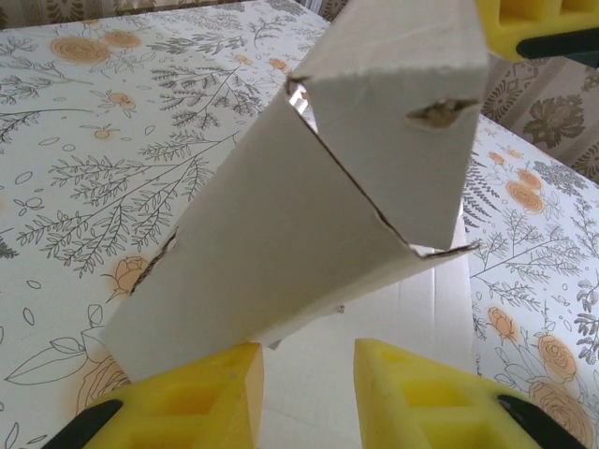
Query: Am I, at my fingertips, closer than 3 centimetres to the paper box at pixel column 302, row 224? Reply YES or NO.
Result: NO.
